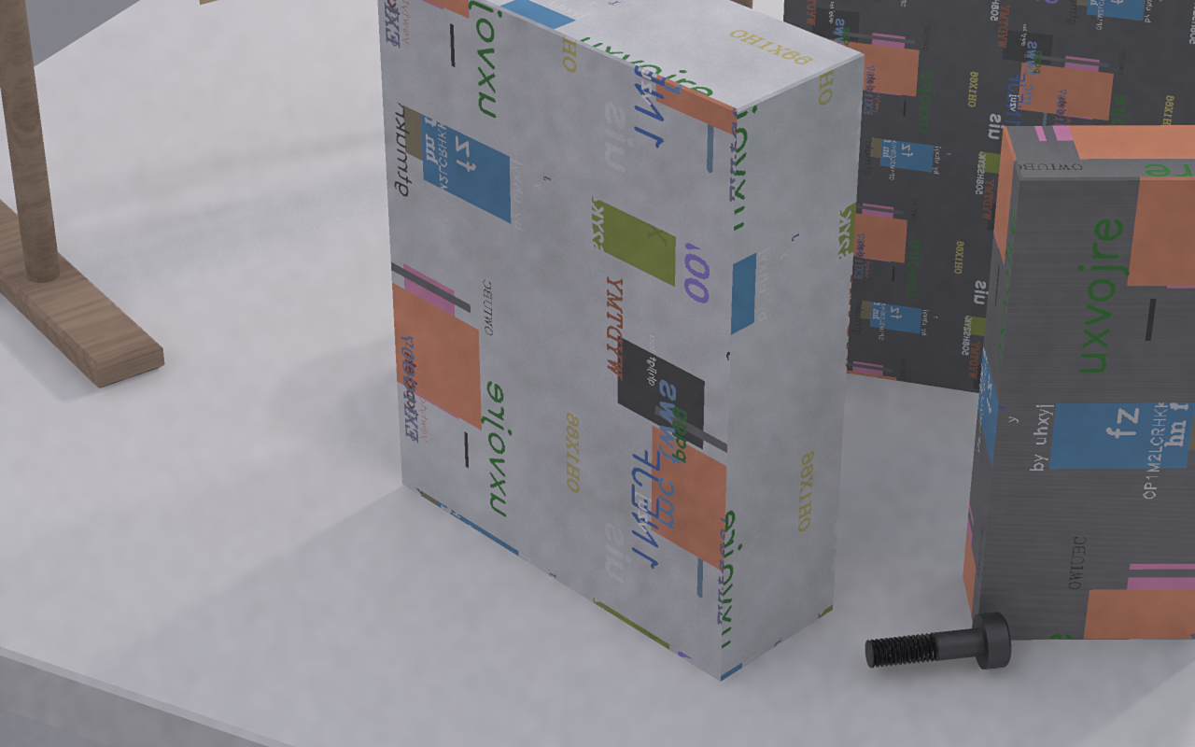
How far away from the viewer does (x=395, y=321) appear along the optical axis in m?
0.938

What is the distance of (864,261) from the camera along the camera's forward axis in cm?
101.5

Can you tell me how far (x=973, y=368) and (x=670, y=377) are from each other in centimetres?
23.1

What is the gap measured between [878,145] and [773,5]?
15.12 inches

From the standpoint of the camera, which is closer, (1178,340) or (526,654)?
(1178,340)

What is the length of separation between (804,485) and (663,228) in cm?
11.3

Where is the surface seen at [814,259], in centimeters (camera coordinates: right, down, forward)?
(6.9, -3.6, 81.9)

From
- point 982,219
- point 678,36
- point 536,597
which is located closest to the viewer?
point 678,36

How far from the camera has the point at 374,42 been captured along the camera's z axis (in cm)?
131.7

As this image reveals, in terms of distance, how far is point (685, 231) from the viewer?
2.624 ft

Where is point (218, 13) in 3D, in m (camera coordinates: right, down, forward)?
(-0.198, -0.188, 1.348)

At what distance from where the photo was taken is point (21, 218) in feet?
3.512

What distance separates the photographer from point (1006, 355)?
32.82 inches

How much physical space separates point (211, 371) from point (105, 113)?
0.822 feet

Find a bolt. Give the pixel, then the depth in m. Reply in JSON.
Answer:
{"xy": [948, 645], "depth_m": 0.873}

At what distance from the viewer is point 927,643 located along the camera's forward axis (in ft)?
2.865

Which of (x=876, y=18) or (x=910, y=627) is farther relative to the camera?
(x=876, y=18)

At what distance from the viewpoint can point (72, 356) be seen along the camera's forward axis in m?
1.047
